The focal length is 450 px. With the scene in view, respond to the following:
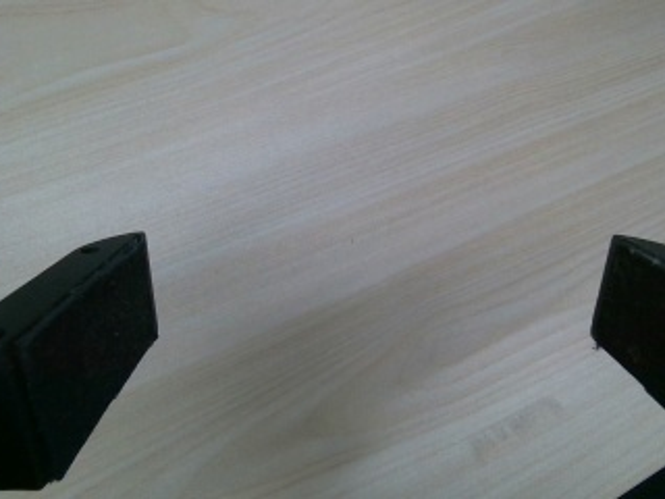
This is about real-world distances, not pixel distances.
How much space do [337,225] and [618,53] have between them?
167 millimetres

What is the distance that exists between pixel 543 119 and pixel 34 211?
0.690ft

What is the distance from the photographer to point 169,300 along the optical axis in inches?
6.36

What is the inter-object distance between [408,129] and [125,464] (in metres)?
0.162

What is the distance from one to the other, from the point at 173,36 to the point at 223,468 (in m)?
0.170

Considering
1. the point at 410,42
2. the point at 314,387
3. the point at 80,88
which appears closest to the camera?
the point at 314,387

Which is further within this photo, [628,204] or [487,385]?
[628,204]

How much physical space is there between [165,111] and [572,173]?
6.83 inches

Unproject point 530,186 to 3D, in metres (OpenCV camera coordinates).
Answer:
(0.085, -0.027, 0.190)

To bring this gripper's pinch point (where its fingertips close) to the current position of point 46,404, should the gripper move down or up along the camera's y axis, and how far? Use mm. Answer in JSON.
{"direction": "down", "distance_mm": 19}

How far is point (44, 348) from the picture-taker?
0.204 feet

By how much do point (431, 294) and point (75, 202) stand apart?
137 mm

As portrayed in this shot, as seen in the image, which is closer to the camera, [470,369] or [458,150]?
[470,369]

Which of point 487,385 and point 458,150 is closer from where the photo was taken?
point 487,385

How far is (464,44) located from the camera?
0.206m

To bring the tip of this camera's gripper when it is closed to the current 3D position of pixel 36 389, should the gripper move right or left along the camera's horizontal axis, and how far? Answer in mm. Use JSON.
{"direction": "left", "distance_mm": 52}

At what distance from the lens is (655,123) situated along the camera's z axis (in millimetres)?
207

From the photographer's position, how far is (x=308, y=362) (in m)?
0.161

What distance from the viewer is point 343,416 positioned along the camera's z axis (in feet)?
0.516

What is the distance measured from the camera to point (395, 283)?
0.172 m

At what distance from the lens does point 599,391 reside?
16.9cm

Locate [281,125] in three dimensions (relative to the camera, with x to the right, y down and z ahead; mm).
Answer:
(-21, -50, 185)

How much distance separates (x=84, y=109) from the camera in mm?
177

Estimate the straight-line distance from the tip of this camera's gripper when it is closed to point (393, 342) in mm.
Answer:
64

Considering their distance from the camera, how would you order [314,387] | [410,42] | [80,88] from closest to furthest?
[314,387] → [80,88] → [410,42]

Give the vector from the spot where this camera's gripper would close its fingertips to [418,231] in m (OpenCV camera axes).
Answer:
(0.022, -0.009, 0.068)

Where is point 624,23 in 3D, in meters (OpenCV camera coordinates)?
(0.146, -0.113, 0.221)
